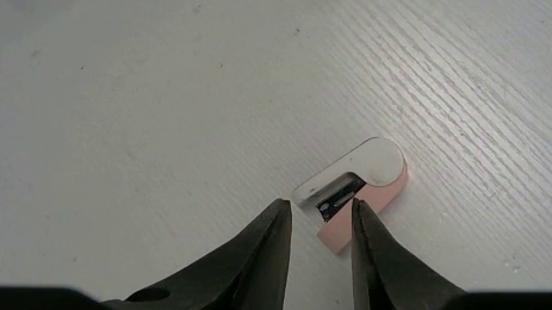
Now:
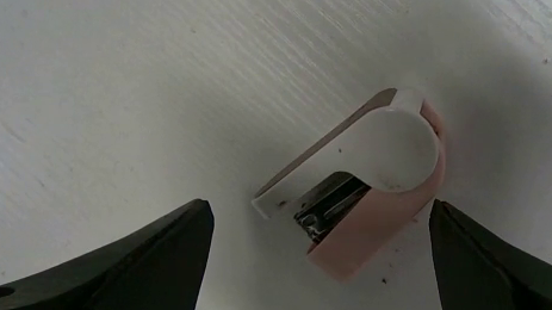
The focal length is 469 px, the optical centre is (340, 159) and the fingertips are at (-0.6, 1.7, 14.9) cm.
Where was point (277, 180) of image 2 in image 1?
[311, 177]
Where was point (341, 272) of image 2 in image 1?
[336, 249]
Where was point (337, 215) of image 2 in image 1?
[341, 205]
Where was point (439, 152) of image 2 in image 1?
[404, 163]
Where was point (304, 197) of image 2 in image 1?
[325, 188]
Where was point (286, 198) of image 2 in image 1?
[315, 186]
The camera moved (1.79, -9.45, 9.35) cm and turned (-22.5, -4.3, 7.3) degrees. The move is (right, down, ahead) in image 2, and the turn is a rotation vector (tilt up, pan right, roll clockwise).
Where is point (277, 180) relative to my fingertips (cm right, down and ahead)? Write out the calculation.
Match in image 1: (311, 177)
Lens distortion: small
Corrected for the turn = (311, 177) rotated by (22.5, 4.3, -7.3) degrees = (336, -12)
Disparity in y = -12 - 180 = -192 px
Pixels from centre = -12 - 159 = -171 px
Depth = (focal length * move down - pixels from centre * move ahead) / disparity = (469 * (-9.45) - (-171) * 9.35) / (-192) = (-4432.05 - (-1598.85)) / (-192) = -2833.2 / (-192) = 14.8 cm
Right of the camera = (x - centre x) * depth / focal length = (277 - 340) * 14.8 / 469 = -2.0 cm
Down from the camera = (y - centre y) * depth / focal length = (180 - 159) * 14.8 / 469 = 0.7 cm
Offset = (right, down, depth) - fingertips = (-2.0, 0.7, 14.8) - (-0.6, 1.7, 14.9) = (-1.4, -1.0, -0.1) cm
Between the fingers? maybe
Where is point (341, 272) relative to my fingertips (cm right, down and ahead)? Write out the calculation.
Match in image 1: (336, 249)
Lens distortion: small
Corrected for the turn = (336, 249) rotated by (22.5, 4.3, -7.3) degrees = (371, 60)
Disparity in y = 60 - 272 = -212 px
Pixels from centre = 60 - 159 = -99 px
Depth = (focal length * move down - pixels from centre * move ahead) / disparity = (469 * (-9.45) - (-99) * 9.35) / (-212) = (-4432.05 - (-925.65)) / (-212) = -3506.4 / (-212) = 16.5 cm
Right of the camera = (x - centre x) * depth / focal length = (341 - 340) * 16.5 / 469 = 0.0 cm
Down from the camera = (y - centre y) * depth / focal length = (272 - 159) * 16.5 / 469 = 4.0 cm
Offset = (right, down, depth) - fingertips = (0.0, 4.0, 16.5) - (-0.6, 1.7, 14.9) = (0.6, 2.3, 1.6) cm
Between the fingers? no
